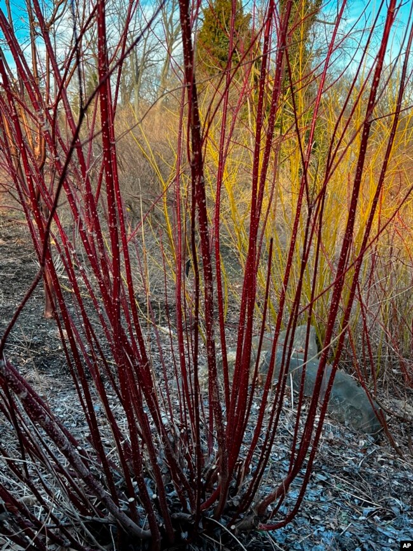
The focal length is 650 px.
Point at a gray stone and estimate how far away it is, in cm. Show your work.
Location: (342, 388)
Edges: (230, 349), (381, 426)
Size in the image = √((381 − 230)² + (426 − 349)²) = 169 px
Physical size ≈ 75.0 cm
Distance from the camera = focal length × physical size / size in the image = 650 × 75.0 / 169 = 288.5 cm
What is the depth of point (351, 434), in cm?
274.1
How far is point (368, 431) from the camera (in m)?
2.772
